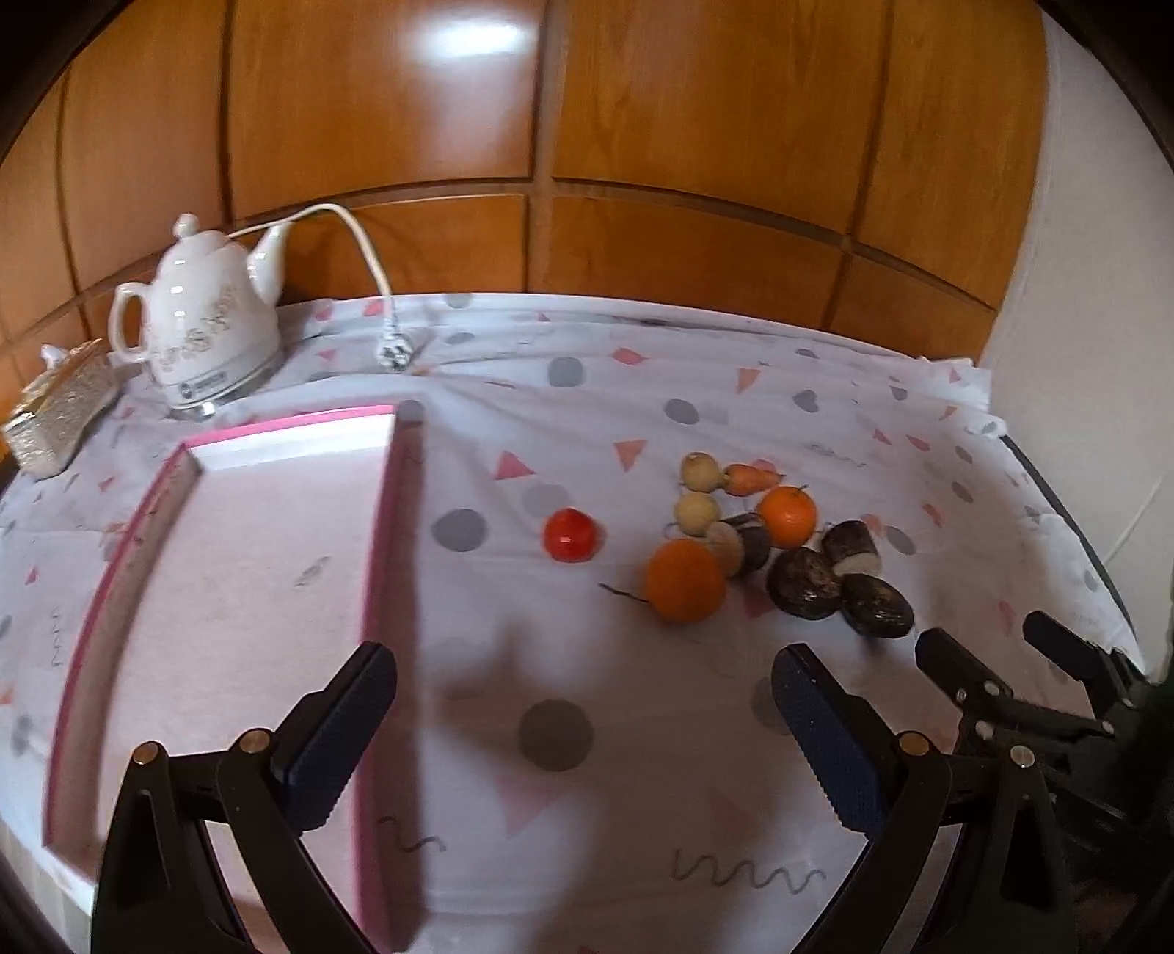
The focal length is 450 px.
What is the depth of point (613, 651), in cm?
19.5
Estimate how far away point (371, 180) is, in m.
0.345
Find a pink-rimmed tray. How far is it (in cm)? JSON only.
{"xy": [381, 528], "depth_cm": 20.2}
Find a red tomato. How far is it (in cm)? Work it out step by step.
Position in the image: (570, 535)
Endpoints: (570, 508), (570, 562)
Size in pixels = 562 - 508 = 54 px
Actual size: about 2.7 cm
Distance from the camera = focal length * actual size / size in pixels = 450 * 2.7 / 54 = 22.5 cm
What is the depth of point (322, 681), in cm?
16.3
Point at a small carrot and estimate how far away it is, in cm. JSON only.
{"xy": [751, 478], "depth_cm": 27.9}
